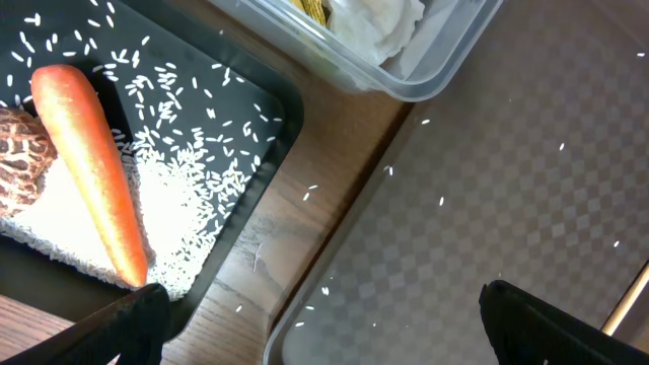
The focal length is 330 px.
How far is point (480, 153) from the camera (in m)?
0.260
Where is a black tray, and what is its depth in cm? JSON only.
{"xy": [44, 283], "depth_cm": 20.6}
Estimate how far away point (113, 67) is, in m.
0.208
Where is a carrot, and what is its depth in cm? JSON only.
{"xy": [68, 106], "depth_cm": 18.4}
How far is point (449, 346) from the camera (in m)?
0.283
